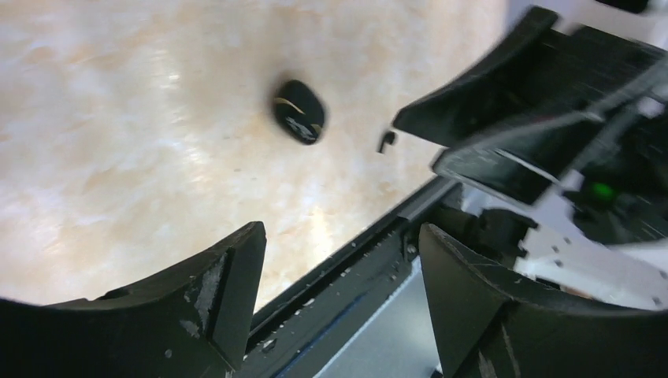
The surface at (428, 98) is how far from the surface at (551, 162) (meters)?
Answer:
Close to 0.080 meters.
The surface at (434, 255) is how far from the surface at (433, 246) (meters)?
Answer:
Close to 0.004 meters.
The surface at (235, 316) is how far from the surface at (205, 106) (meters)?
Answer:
Close to 0.177 meters.
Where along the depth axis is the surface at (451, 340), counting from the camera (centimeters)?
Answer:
Approximately 10.3 centimeters.
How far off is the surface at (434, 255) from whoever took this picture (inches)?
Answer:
It's about 4.9 inches away.
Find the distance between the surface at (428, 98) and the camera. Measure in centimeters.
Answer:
Maybe 21.0 centimeters.
